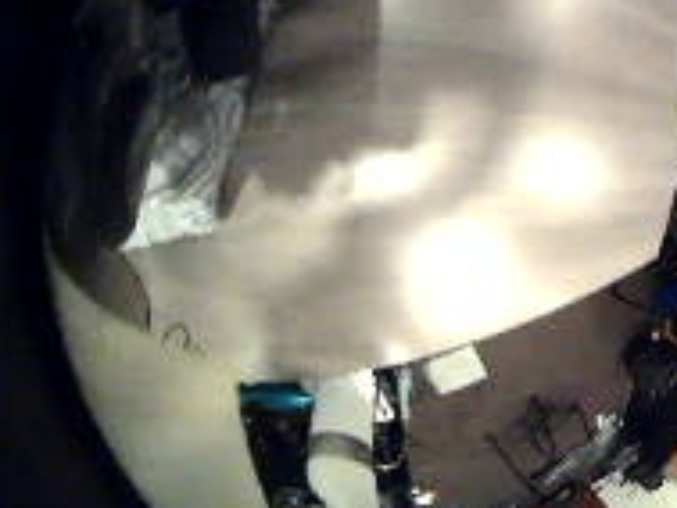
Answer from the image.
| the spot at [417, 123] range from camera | 9.4 inches |
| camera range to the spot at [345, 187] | 11.1 inches |
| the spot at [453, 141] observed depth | 9.3 inches |
